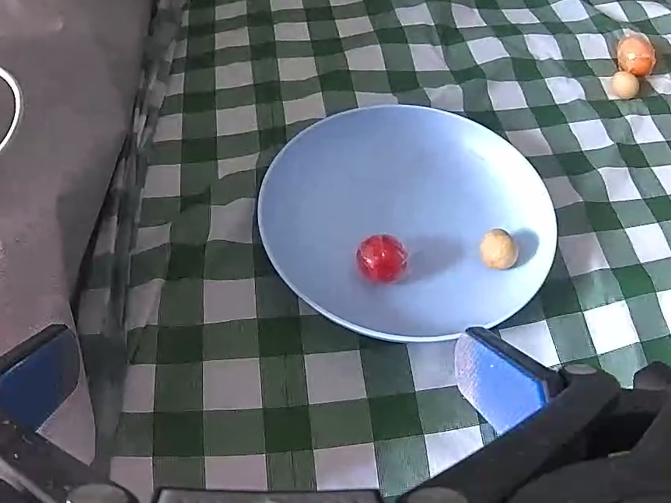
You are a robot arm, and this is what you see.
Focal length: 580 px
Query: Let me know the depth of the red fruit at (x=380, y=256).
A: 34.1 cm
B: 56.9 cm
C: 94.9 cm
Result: A
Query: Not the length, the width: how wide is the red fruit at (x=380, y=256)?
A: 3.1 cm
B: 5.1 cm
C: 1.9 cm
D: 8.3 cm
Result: A
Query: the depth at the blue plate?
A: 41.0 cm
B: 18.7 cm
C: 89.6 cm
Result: A
